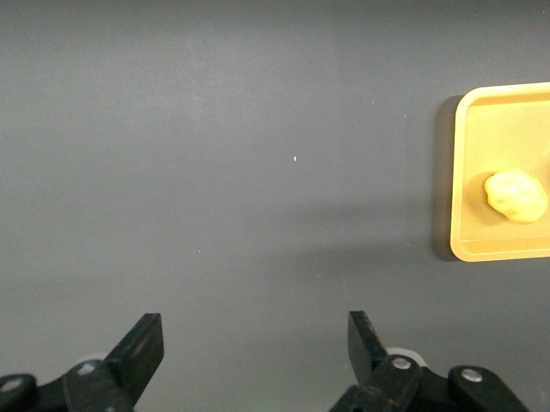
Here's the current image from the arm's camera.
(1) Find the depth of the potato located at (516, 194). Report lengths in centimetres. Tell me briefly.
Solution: Roughly 47.2cm from the viewpoint.
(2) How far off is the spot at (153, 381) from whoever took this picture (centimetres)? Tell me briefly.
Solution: 61.2cm from the camera.
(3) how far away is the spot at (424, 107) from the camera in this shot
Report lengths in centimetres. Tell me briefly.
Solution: Around 50.1cm.
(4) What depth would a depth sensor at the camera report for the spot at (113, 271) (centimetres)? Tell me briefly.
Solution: About 56.4cm.
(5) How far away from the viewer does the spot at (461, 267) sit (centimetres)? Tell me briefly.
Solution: Around 55.7cm.
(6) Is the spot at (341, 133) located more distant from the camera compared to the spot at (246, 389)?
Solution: nope
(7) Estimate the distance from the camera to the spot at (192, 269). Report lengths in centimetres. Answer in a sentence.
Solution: Its depth is about 56.2cm.
